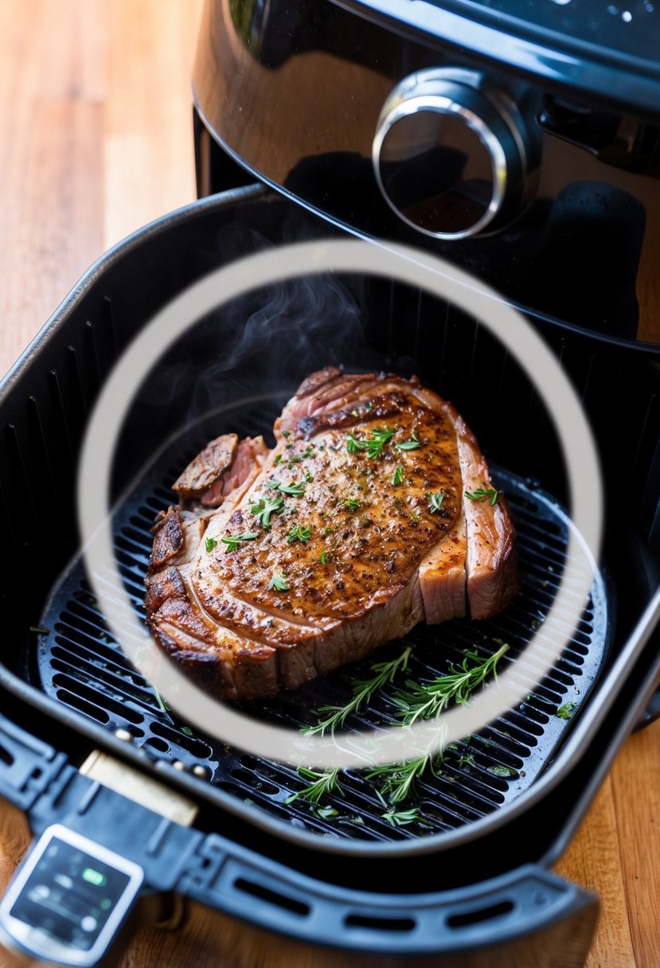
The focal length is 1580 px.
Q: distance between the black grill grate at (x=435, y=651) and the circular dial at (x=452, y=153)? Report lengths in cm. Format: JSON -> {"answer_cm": 21}
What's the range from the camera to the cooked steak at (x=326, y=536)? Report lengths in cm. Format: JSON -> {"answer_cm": 63}
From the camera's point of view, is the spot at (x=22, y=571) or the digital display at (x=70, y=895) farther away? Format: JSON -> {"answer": "spot at (x=22, y=571)"}
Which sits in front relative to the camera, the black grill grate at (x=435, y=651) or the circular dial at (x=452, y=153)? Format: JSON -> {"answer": "circular dial"}
